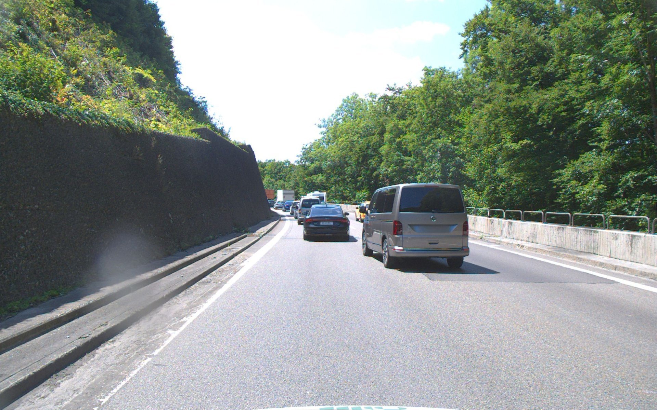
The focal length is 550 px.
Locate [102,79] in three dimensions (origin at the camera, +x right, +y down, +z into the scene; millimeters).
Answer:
(-10601, -5372, 25347)

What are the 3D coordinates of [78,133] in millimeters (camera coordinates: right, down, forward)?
(-4521, -1149, 9771)

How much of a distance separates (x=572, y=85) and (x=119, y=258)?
25652 mm

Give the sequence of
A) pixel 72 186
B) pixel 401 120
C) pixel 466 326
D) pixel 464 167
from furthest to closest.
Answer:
1. pixel 401 120
2. pixel 464 167
3. pixel 72 186
4. pixel 466 326

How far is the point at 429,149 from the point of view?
46.9 metres

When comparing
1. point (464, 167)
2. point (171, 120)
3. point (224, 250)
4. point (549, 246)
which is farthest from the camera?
point (464, 167)

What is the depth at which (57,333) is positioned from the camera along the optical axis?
582 centimetres

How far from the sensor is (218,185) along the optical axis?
2319cm

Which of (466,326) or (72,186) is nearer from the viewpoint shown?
(466,326)

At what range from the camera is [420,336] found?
20.8 ft

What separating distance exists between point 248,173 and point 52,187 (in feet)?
97.7

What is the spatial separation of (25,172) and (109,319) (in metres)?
2.48

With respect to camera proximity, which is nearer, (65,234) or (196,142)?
(65,234)

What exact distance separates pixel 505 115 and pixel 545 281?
23066mm

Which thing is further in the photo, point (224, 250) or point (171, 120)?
point (171, 120)

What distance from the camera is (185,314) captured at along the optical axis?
741cm

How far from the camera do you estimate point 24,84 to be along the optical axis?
31.5 feet

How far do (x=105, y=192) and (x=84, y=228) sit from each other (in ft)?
4.84

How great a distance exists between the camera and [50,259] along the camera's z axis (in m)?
7.55

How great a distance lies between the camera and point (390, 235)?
12.6 meters

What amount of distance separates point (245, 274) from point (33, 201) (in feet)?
16.0

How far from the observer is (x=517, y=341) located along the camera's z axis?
6.17 meters

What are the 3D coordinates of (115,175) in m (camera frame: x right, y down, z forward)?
(-4.36, -0.50, 11.02)
